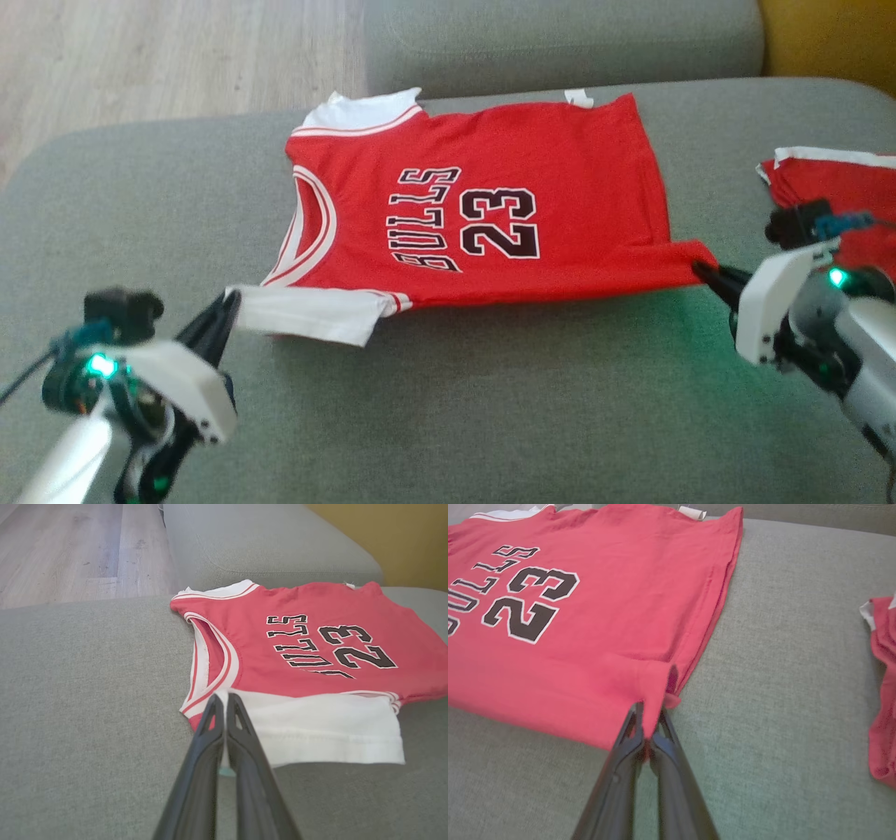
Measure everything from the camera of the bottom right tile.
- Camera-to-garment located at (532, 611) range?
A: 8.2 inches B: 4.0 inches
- A: 8.2 inches
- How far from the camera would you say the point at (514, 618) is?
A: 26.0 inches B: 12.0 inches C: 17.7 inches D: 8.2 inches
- D: 8.2 inches
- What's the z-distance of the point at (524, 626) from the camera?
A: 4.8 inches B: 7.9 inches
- B: 7.9 inches
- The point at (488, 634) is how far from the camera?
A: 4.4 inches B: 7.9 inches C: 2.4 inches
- B: 7.9 inches
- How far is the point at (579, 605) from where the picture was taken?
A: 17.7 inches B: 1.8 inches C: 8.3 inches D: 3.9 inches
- C: 8.3 inches
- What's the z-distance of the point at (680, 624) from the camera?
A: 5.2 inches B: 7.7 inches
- B: 7.7 inches
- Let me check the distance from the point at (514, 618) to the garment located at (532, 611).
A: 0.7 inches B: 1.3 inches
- A: 0.7 inches
